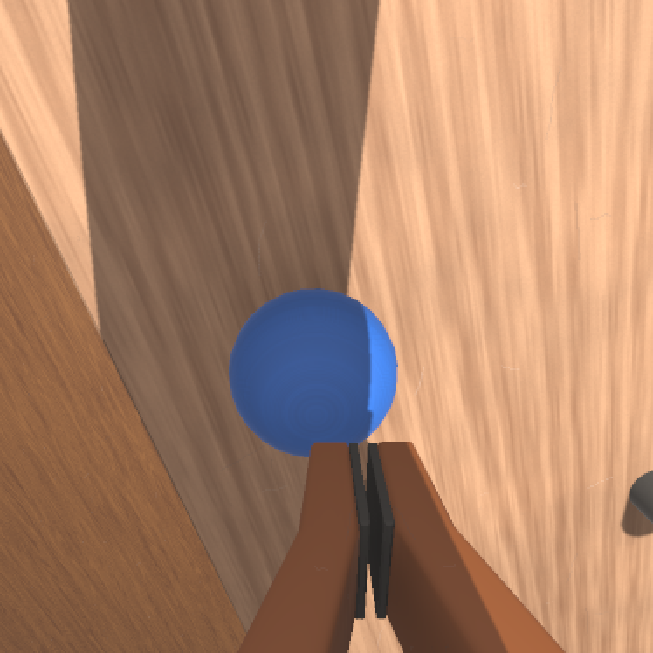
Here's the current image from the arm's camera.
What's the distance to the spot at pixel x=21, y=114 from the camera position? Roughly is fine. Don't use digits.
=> One hundred thirty-seven millimetres.
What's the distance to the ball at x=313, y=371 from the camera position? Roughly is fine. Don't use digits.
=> One hundred fourteen millimetres.
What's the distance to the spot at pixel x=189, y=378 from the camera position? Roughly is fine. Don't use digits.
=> One hundred seventy-two millimetres.
